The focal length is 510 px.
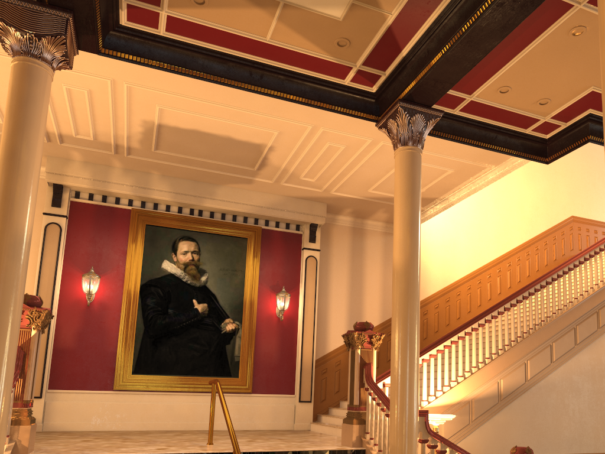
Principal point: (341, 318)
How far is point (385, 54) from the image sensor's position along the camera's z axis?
6.03 meters

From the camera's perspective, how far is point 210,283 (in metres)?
10.2

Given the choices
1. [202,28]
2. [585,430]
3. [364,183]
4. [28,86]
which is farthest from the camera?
[364,183]

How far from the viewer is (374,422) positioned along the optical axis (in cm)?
688

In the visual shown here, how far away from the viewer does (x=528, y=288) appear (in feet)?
28.6

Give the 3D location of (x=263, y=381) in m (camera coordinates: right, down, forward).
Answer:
(-1.59, 1.28, 10.43)

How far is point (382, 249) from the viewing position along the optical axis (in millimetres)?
12153

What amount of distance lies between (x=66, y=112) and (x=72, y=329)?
3.68m

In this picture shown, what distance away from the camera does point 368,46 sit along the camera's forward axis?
5.89 meters

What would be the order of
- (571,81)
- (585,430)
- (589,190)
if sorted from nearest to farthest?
(571,81), (585,430), (589,190)

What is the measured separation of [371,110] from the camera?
22.6 ft

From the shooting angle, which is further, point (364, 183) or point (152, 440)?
point (364, 183)

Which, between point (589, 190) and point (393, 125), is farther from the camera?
point (589, 190)

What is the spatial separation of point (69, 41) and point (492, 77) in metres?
4.79

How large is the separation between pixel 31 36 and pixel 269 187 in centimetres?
554

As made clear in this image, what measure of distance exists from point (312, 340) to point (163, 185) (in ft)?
13.9

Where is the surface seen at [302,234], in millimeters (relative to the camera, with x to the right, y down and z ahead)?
(-898, -1815, 11162)

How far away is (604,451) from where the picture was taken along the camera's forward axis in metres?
9.01

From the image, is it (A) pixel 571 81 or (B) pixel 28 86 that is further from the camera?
(A) pixel 571 81

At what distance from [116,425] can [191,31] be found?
6.66 meters

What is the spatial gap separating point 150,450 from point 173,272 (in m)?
4.67

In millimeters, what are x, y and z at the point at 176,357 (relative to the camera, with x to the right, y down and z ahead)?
(-3174, 741, 9817)

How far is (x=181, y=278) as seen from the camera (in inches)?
395
